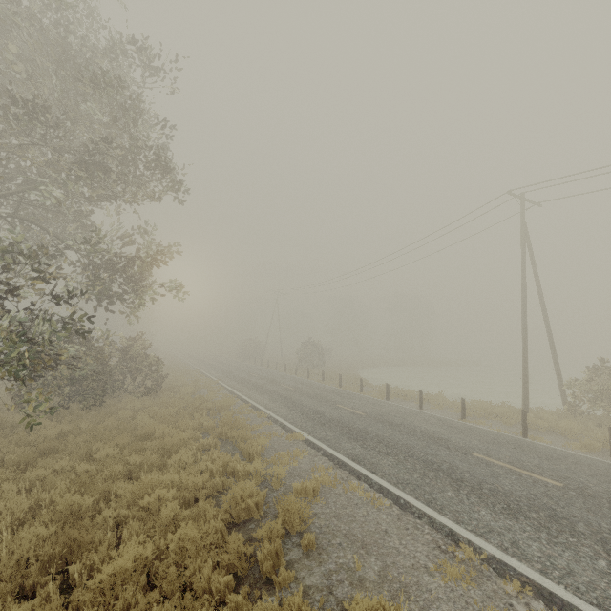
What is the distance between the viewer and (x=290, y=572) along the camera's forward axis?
454 centimetres

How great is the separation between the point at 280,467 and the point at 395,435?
202 inches

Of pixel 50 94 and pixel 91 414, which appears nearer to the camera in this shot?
pixel 50 94

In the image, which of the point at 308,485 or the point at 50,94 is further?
the point at 50,94

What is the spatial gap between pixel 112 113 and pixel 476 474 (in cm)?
1513

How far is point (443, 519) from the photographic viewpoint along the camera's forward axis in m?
5.96

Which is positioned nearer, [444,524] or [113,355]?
[444,524]

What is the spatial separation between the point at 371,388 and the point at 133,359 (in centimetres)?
1678

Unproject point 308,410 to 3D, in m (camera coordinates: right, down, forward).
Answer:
(0.16, 4.98, 14.55)

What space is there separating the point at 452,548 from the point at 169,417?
10.7 m

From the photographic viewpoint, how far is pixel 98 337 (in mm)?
13648

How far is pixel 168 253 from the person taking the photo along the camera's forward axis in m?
12.7

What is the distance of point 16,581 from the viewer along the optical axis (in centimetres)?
429

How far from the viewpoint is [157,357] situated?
17797 mm

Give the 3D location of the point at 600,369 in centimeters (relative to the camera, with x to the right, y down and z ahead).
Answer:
(1361, 298, 1412)

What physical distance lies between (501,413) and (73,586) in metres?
16.9

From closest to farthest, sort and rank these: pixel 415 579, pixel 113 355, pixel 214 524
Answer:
pixel 415 579 → pixel 214 524 → pixel 113 355

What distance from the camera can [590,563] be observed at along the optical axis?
4773 millimetres

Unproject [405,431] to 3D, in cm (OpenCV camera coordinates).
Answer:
(372, 468, 1140)

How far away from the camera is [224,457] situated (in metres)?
8.19

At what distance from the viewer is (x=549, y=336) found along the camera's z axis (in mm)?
17375

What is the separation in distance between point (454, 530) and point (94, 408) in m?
14.9

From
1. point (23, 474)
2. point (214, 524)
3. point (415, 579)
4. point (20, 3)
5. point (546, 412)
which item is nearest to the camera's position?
point (415, 579)
